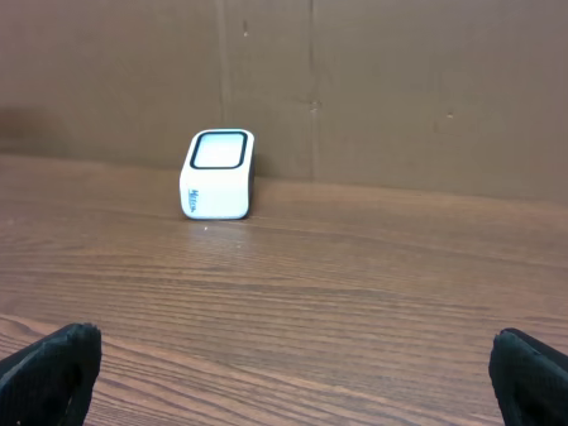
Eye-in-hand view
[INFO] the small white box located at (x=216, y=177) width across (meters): 0.094
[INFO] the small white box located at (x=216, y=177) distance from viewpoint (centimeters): 52.7
